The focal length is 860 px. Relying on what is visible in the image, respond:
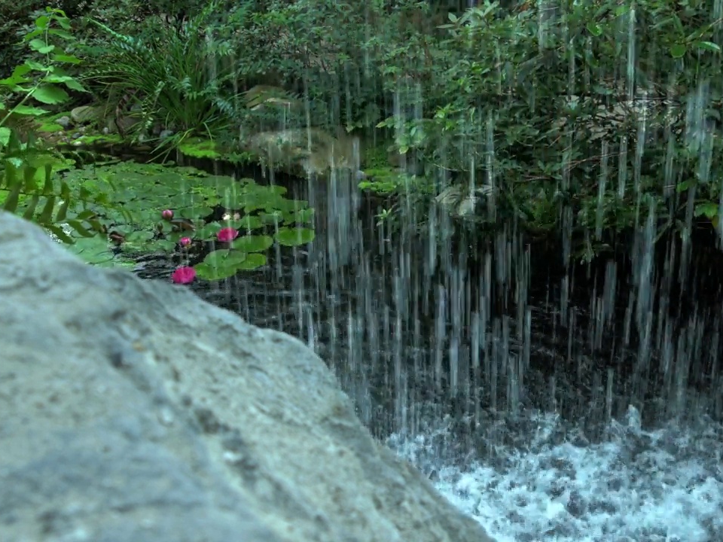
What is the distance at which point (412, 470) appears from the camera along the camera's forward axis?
4.93 ft

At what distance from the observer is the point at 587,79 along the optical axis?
183 inches

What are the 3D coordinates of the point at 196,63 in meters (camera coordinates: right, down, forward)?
(-1.82, -2.28, 9.54)

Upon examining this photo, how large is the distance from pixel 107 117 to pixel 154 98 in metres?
0.79

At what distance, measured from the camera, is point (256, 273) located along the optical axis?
6109mm

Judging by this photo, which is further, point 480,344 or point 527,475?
point 480,344

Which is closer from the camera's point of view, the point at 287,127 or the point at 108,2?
the point at 287,127

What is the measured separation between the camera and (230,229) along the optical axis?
6.47 metres

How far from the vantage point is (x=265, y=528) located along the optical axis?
95 cm

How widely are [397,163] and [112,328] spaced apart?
24.4 feet

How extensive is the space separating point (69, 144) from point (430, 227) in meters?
5.18

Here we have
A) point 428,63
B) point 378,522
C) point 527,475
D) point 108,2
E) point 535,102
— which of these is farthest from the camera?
point 108,2

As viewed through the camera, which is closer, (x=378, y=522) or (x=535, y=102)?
(x=378, y=522)

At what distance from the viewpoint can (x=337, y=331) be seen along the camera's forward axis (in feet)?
17.3

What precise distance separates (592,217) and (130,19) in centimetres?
723

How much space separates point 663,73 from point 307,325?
250 cm

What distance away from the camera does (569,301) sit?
218 inches

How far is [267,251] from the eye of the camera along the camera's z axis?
6531 millimetres

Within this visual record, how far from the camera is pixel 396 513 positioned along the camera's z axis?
130 centimetres

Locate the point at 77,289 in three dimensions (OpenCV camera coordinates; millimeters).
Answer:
(-379, 25, 1160)

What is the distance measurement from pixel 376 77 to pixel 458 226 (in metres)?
3.18

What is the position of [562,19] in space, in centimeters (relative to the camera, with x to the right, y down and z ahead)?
(100, -125, 429)

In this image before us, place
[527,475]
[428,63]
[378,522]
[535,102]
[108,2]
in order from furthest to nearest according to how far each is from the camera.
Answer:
[108,2], [428,63], [535,102], [527,475], [378,522]
